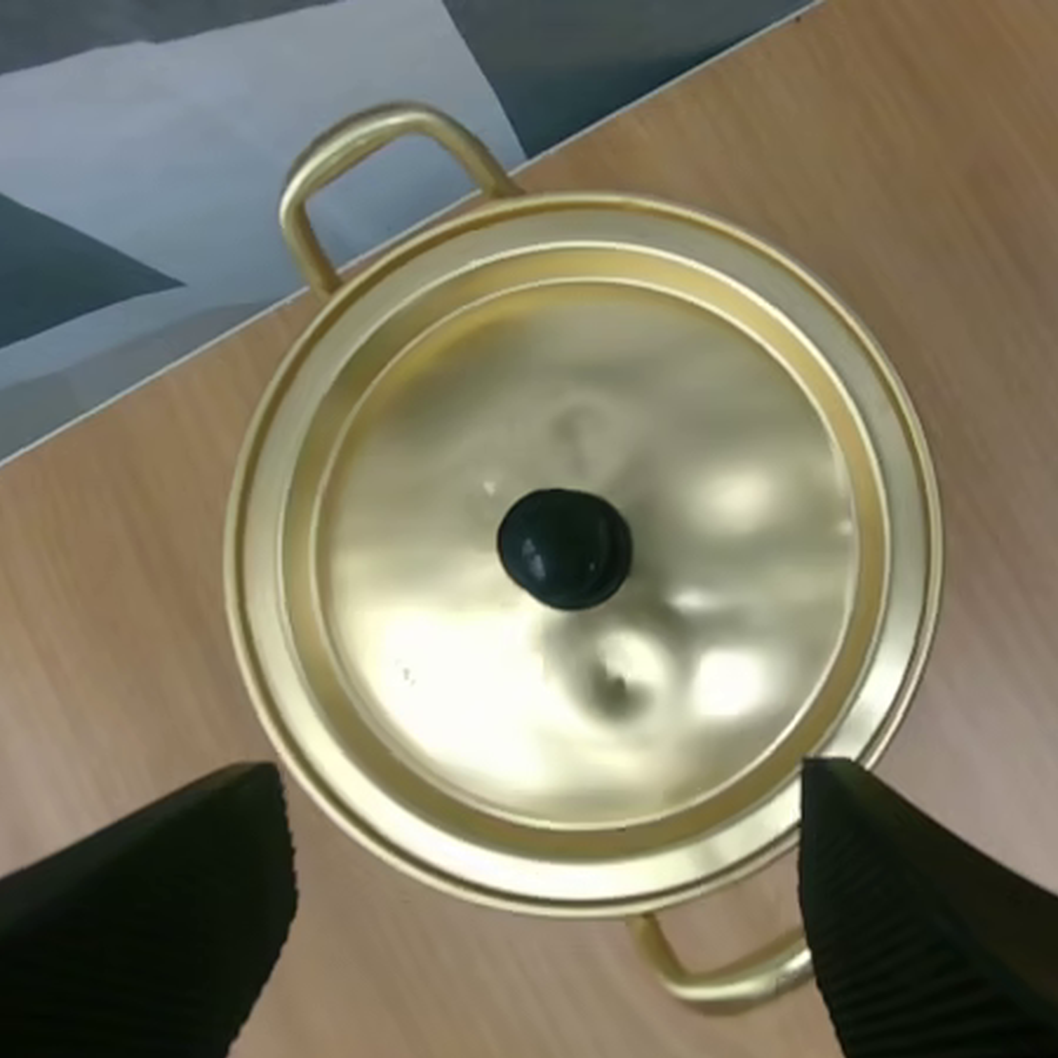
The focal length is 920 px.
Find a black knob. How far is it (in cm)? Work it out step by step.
Location: (567, 548)
Opposite edges: (497, 550), (633, 550)
Size in pixels = 633 - 497 = 136 px
Actual size ~ 3.0 cm
Distance from the camera = focal length * actual size / size in pixels = 920 * 3.0 / 136 = 20.3 cm
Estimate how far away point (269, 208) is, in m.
0.30
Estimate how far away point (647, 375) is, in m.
0.22
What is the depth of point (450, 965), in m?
0.29
